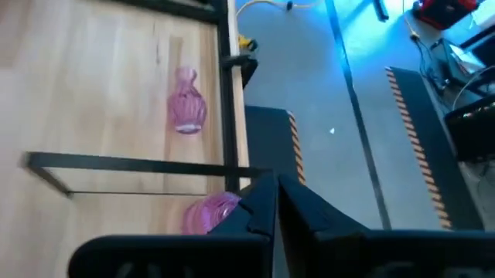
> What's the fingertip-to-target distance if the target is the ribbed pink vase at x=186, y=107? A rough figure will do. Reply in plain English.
Straight-line range from the fingertips to the ribbed pink vase at x=186, y=107: 0.30 meters.
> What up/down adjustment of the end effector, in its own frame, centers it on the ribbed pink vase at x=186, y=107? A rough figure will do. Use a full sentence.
The up/down move of the end effector in its own frame that lines it up with the ribbed pink vase at x=186, y=107 is 0.03 meters down.
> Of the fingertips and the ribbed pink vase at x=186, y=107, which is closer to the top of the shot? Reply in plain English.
The ribbed pink vase at x=186, y=107 is closer to the top edge than the fingertips.
